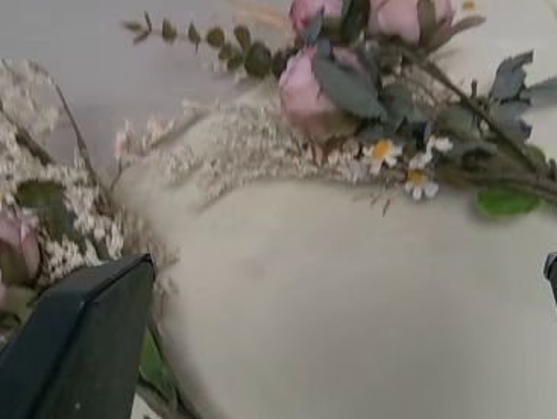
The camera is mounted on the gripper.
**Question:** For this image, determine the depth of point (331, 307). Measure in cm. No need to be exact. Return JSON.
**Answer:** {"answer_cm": 26}

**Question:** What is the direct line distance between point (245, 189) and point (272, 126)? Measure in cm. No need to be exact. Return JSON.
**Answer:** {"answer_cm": 4}

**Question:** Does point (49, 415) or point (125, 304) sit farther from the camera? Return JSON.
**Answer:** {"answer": "point (125, 304)"}

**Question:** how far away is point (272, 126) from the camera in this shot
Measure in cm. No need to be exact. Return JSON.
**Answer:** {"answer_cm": 29}

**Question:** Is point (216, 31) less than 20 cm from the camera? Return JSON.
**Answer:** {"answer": false}

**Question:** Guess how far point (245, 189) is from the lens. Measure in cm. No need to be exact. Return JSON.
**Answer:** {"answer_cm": 31}

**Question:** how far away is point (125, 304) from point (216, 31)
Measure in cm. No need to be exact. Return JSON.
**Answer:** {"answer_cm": 25}

